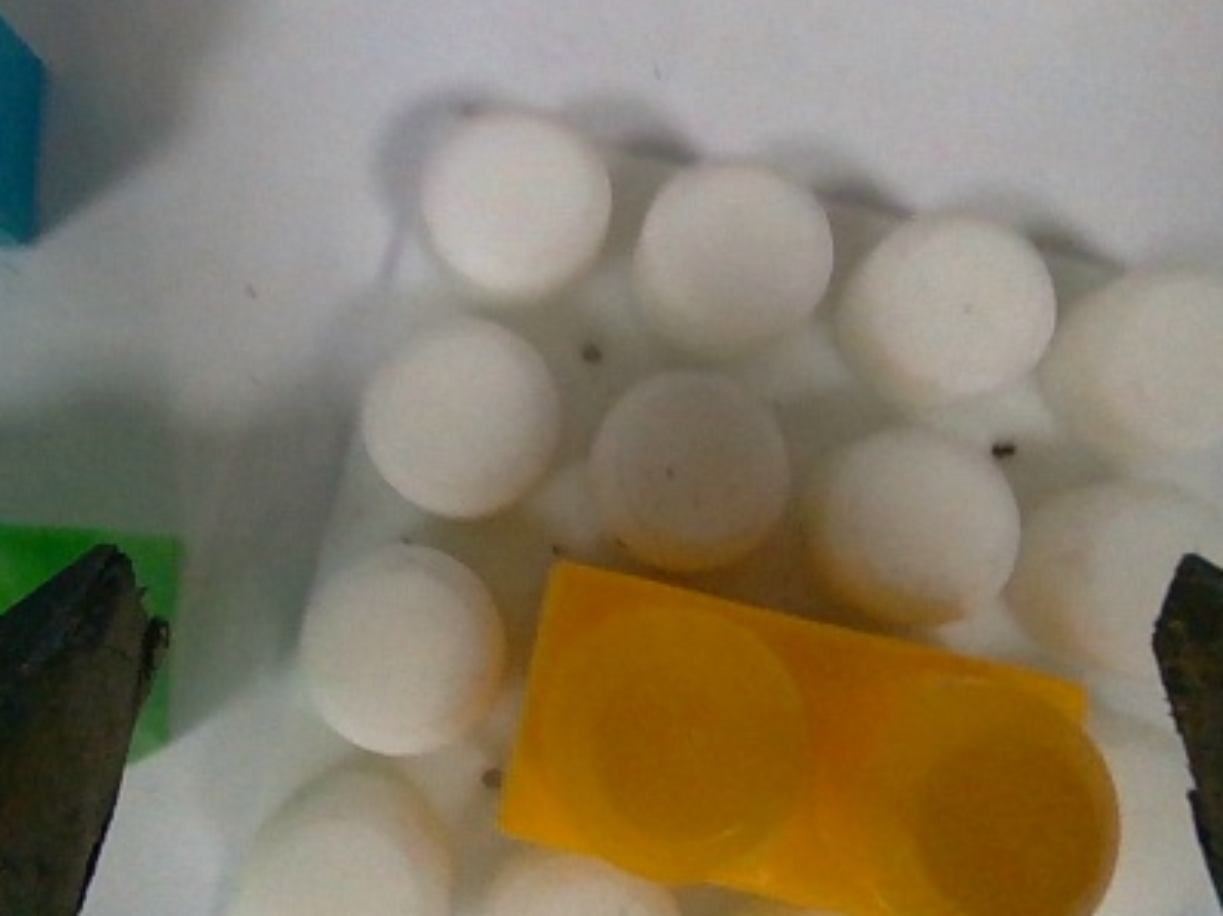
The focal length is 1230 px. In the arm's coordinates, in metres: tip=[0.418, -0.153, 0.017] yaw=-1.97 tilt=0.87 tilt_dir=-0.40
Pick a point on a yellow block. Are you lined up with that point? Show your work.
Yellow block: pixel (914, 788)
Where the gripper would land if lowered straight down: (606, 641)
Offset right in the image ~ 0.030 m
Offset up in the image ~ -0.015 m
Image right, in the arm's axes = (cos(yaw), sin(yaw)) = (cos(-1.97), sin(-1.97)) = (-0.389, -0.921)
Image up, in the arm's axes = (-sin(yaw), cos(yaw)) = (0.921, -0.389)
Move = offset right * image right + offset up * image up = 0.030 * (-0.389, -0.921) + (-0.015) * (0.921, -0.389) = (-0.025, -0.022) m
Target = tip + move = (0.418, -0.153) + (-0.025, -0.022) = (0.393, -0.175) m
Distance to move = sqrt((-0.025)**2 + (-0.022)**2) = 0.033 m
Lined up (within 0.02 m)? 0.033 >= 0.02, so no
